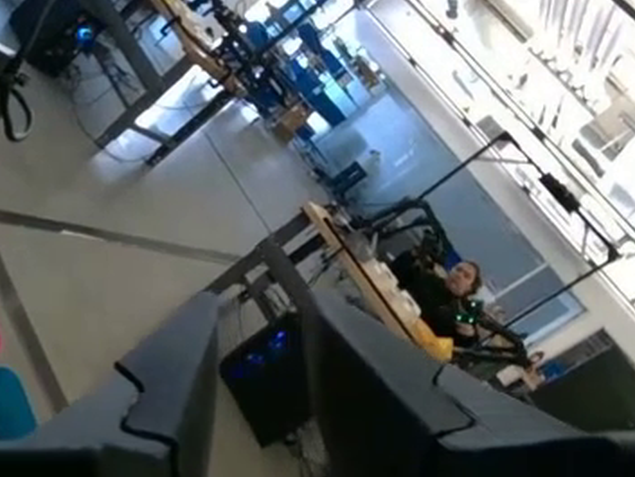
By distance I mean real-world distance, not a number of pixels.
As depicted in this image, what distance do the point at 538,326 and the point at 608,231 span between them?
32.66 inches

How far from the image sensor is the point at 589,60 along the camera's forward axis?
170.29 inches

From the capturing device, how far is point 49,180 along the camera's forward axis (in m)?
2.64

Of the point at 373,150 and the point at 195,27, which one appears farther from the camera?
the point at 373,150

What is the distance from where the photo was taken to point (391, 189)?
4683 millimetres

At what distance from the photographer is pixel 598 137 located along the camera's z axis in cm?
453.0

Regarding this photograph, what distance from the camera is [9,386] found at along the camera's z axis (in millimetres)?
508

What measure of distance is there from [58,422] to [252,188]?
4.98 m

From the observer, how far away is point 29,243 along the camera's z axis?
2223 millimetres

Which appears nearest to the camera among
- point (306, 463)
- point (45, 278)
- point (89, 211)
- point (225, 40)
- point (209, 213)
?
point (45, 278)

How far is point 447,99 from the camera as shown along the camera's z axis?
4740mm

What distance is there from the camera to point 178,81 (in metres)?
3.29

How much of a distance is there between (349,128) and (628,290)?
2267 millimetres

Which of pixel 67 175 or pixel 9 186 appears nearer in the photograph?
pixel 9 186

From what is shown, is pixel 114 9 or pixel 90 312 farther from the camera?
pixel 114 9

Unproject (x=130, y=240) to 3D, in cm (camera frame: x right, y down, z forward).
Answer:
(-98.4, 1.0, 298.1)

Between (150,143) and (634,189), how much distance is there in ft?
11.01

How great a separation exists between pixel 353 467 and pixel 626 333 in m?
4.83

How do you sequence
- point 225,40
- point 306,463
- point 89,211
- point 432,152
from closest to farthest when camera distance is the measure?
point 89,211 < point 306,463 < point 225,40 < point 432,152

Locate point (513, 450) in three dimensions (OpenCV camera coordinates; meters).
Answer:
(0.015, 0.017, 0.049)

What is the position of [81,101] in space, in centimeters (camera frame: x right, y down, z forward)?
(-147.7, -86.1, 348.4)

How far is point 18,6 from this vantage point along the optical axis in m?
3.31

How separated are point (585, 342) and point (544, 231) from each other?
0.81 m
